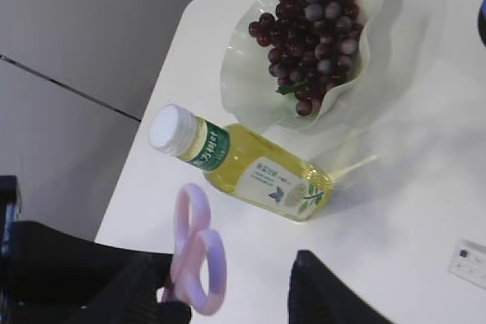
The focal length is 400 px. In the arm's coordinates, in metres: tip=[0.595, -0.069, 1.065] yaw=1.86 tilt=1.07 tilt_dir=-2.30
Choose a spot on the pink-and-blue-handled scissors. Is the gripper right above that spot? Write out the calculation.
Pink-and-blue-handled scissors: pixel (198, 243)
Where the gripper would land: (468, 316)
Gap right in the image ≈ -0.031 m
Gap up in the image ≈ 0.015 m
Image right, in the arm's axes = (cos(yaw), sin(yaw)) = (cos(1.86), sin(1.86)) = (-0.285, 0.958)
Image up, in the arm's axes = (-sin(yaw), cos(yaw)) = (-0.958, -0.285)
Move = gap right × image right + gap up × image up = -0.031 × (-0.285, 0.958) + 0.015 × (-0.958, -0.285) = (-0.006, -0.034) m
Target = tip + move = (0.595, -0.069) + (-0.006, -0.034) = (0.589, -0.103) m
Distance to move = √((-0.006)² + (-0.034)²) = 0.035 m
Lined up (within 0.02 m)? 0.035 ≥ 0.02, so no
